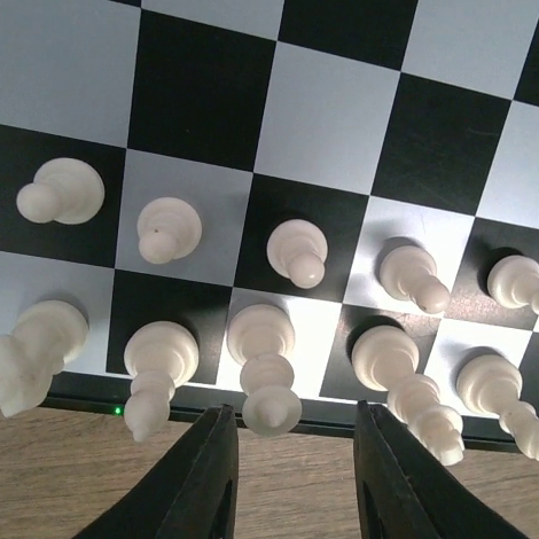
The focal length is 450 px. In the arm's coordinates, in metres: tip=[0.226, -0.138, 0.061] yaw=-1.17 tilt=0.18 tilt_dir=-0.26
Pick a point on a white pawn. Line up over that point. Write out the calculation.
White pawn: at (64, 194)
Where the gripper would land: (297, 431)
Gap right in the image ≈ -0.049 m
Gap up in the image ≈ 0.049 m
Image right, in the arm's axes = (cos(yaw), sin(yaw)) = (cos(-1.17), sin(-1.17)) = (0.390, -0.921)
Image up, in the arm's axes = (-sin(yaw), cos(yaw)) = (0.921, 0.390)
Move = gap right * image right + gap up * image up = -0.049 * (0.390, -0.921) + 0.049 * (0.921, 0.390) = (0.026, 0.064) m
Target = tip + move = (0.226, -0.138) + (0.026, 0.064) = (0.252, -0.074) m
Distance to move = sqrt(0.026^2 + 0.064^2) = 0.069 m
Lined up before moving (within 0.02 m)? 0.069 >= 0.02, so no
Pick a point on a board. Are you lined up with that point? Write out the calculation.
Board: at (467, 125)
Where the gripper would land: (297, 431)
Gap right in the image ≈ 0.050 m
Gap up in the image ≈ 0.062 m
Image right, in the arm's axes = (cos(yaw), sin(yaw)) = (cos(-1.17), sin(-1.17)) = (0.390, -0.921)
Image up, in the arm's axes = (-sin(yaw), cos(yaw)) = (0.921, 0.390)
Move = gap right * image right + gap up * image up = 0.050 * (0.390, -0.921) + 0.062 * (0.921, 0.390) = (0.077, -0.022) m
Target = tip + move = (0.226, -0.138) + (0.077, -0.022) = (0.303, -0.160) m
Distance to move = sqrt(0.077^2 + (-0.022)^2) = 0.080 m
Lined up (within 0.02 m)? 0.080 >= 0.02, so no
